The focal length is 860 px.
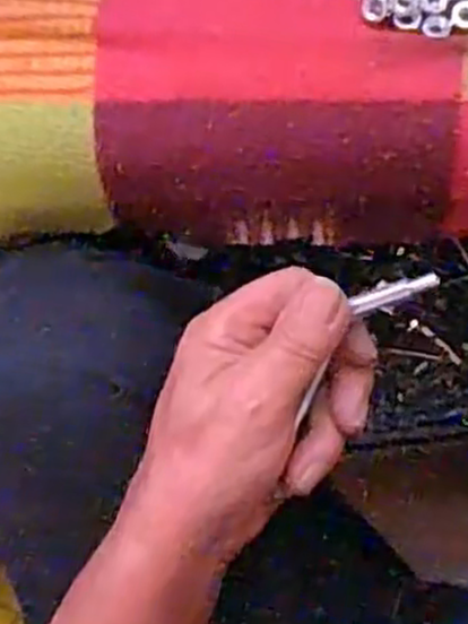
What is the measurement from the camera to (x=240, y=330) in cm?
36.4

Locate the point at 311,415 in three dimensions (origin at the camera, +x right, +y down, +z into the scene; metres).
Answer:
(0.034, 0.046, 0.376)

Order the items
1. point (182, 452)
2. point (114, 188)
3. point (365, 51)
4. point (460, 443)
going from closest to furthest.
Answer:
point (182, 452), point (365, 51), point (114, 188), point (460, 443)

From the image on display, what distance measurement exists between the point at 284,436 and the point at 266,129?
6.66 inches

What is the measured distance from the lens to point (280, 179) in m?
0.456

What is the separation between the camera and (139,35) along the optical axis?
44.5 centimetres

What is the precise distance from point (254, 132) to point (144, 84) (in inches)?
2.35

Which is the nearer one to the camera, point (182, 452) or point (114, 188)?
point (182, 452)

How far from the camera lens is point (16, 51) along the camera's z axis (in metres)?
0.454

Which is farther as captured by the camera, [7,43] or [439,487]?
[439,487]

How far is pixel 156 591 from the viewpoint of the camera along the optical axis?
1.151ft

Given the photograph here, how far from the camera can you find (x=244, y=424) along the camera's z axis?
34.0cm

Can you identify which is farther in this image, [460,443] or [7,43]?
[460,443]

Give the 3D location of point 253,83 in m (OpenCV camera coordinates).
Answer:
(0.010, -0.113, 0.438)

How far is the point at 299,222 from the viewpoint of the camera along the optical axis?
46.8 cm

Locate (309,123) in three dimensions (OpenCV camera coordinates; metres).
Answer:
(0.038, -0.094, 0.436)

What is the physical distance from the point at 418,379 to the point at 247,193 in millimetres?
315

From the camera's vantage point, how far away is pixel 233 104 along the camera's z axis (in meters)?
0.441

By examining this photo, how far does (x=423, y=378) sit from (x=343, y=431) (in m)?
0.367

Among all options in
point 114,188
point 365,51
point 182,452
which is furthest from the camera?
point 114,188

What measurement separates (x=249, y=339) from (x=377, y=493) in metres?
0.404

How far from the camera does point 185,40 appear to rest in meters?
0.445

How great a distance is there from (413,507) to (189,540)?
1.370 ft
